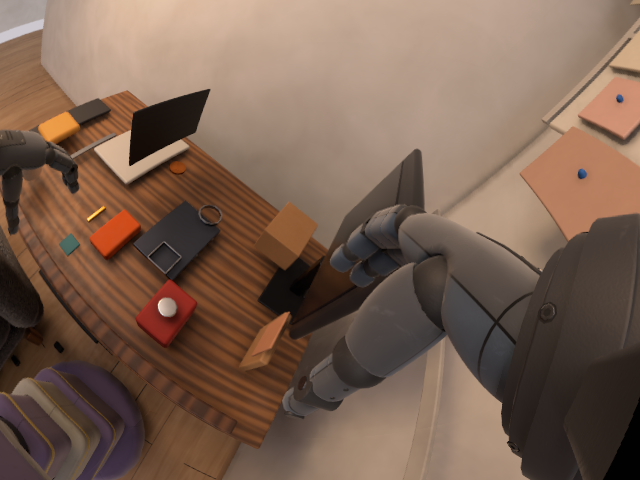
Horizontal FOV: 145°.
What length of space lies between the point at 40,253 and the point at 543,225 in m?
1.151

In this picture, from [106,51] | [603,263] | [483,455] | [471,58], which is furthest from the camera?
[106,51]

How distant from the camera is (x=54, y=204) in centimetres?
42.9

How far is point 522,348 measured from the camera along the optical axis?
0.034 metres

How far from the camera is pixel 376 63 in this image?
704mm

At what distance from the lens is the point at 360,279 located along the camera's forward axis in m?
0.178

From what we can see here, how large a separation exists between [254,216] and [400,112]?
63.4 cm

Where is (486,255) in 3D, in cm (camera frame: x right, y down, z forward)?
(4.3, 0.4, 5.6)

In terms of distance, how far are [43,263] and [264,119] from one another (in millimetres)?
943

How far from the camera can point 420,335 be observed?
0.065m

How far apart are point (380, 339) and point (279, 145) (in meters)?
1.071

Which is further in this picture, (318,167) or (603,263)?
(318,167)

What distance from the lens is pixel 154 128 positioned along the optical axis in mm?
537

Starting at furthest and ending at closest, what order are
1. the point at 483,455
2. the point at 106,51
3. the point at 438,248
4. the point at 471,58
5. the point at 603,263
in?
the point at 106,51
the point at 471,58
the point at 483,455
the point at 438,248
the point at 603,263

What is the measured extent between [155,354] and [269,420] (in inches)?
12.57

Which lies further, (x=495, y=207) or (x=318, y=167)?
(x=318, y=167)

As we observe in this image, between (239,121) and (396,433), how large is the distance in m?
1.254

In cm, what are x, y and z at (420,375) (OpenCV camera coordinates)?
(24.8, 33.4, 52.8)

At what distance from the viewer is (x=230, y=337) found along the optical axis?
1.919ft

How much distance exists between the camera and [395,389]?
0.560 metres

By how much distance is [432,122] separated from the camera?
2.510 ft

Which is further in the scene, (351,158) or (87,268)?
(351,158)

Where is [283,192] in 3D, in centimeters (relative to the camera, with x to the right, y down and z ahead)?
(-17.3, -22.5, 117.6)
